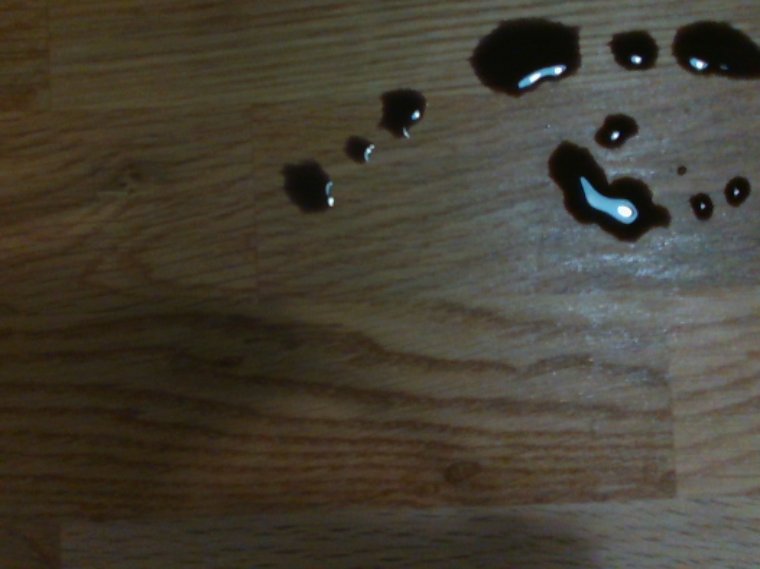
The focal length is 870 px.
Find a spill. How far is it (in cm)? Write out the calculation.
Location: (526, 52)
Edge pixels: (471, 57), (580, 57)
Apparent size = 580 − 471 = 109 px
True size ≈ 2.5 cm
Depth = focal length × true size / apparent size = 870 × 2.5 / 109 = 20.0 cm
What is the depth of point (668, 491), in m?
0.205
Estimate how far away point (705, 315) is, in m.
0.206
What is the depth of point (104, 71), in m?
0.208
